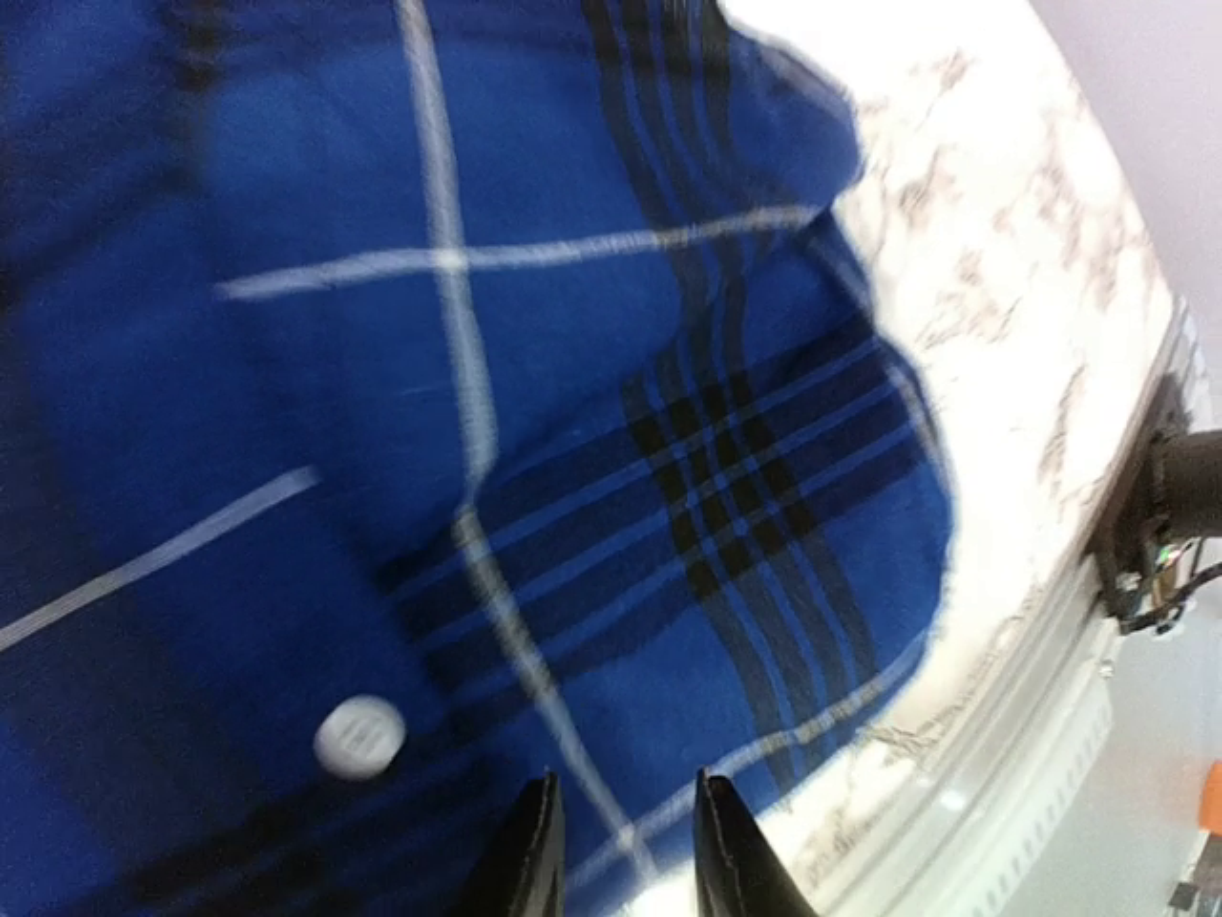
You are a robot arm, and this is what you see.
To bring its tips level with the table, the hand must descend 48 millimetres.
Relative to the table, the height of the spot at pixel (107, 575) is 40 millimetres.
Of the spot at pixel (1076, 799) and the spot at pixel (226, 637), the spot at pixel (1076, 799) is lower.
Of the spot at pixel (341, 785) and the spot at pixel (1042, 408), the spot at pixel (1042, 408) is lower.
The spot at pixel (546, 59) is 39 millimetres above the table.
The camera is 135 millimetres above the table.
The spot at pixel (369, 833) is 31 millimetres above the table.
